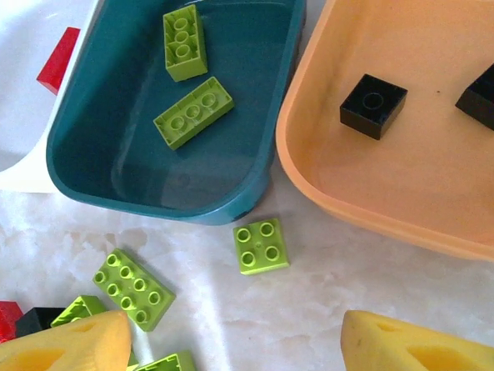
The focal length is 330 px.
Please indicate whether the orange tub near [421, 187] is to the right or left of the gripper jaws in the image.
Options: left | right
right
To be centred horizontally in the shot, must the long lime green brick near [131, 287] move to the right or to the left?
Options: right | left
right
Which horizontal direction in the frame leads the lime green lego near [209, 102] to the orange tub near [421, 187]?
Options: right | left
right
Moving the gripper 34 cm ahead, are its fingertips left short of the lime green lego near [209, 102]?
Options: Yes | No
No
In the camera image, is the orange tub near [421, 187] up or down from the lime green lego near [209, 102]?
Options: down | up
down
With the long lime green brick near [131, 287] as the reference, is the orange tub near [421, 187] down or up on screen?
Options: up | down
up
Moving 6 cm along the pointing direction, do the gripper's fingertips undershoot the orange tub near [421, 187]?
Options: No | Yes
Yes
